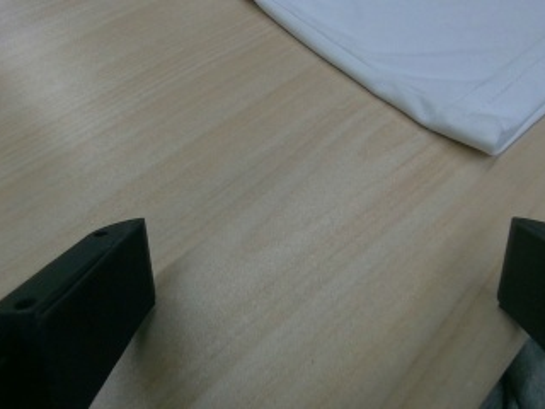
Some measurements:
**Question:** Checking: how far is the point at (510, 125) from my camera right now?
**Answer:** 121 millimetres

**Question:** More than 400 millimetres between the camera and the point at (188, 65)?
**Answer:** nope

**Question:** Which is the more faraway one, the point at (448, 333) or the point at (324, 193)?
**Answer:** the point at (324, 193)

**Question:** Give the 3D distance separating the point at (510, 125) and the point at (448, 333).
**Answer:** 76 millimetres

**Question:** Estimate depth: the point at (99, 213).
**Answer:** 117 millimetres

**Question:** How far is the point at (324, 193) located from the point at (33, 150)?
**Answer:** 101 millimetres

